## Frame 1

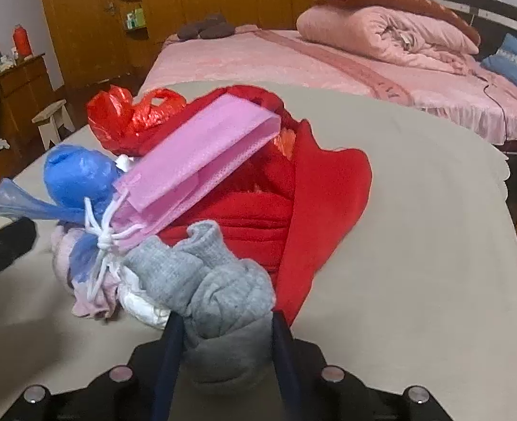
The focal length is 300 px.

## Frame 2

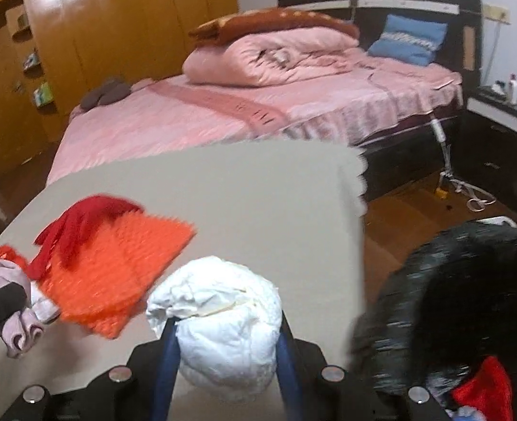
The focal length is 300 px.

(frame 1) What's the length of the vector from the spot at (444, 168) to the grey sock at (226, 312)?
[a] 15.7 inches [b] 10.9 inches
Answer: b
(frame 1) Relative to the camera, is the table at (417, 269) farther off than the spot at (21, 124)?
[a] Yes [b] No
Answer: b
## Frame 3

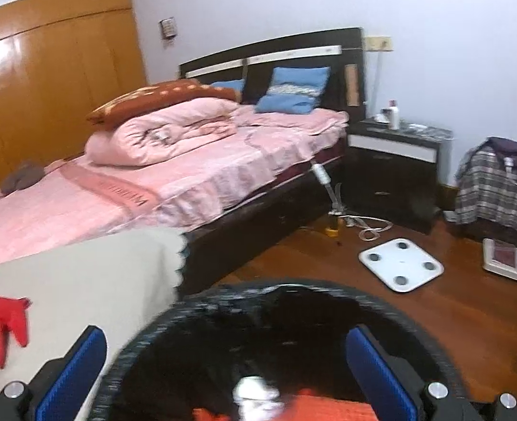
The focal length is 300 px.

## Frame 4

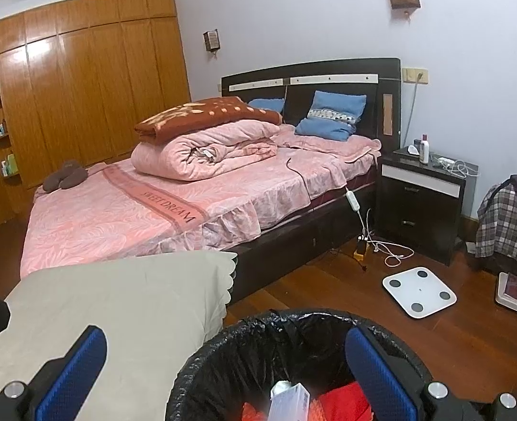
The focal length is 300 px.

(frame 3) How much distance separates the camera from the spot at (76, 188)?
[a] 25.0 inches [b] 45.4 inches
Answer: b
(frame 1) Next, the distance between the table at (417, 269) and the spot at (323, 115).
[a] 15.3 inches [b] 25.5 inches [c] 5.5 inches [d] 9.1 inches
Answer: d
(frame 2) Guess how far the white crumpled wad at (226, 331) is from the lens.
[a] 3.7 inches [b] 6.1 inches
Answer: a
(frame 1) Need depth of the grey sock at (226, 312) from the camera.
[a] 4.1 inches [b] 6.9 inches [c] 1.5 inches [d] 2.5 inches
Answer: a
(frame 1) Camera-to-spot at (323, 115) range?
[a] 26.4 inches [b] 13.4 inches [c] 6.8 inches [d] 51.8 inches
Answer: b
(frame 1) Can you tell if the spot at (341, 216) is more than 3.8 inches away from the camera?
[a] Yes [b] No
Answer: a
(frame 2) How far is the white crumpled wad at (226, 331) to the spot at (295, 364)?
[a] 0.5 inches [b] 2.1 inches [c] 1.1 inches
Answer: c
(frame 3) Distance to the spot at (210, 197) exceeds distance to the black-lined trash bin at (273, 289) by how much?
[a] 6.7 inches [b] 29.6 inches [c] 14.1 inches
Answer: b
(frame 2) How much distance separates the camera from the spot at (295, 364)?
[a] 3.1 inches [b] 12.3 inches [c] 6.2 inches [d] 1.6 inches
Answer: a
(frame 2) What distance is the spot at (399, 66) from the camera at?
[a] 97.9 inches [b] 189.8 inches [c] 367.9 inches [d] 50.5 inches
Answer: d
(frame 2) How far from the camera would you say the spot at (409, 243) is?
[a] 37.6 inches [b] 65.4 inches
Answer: a
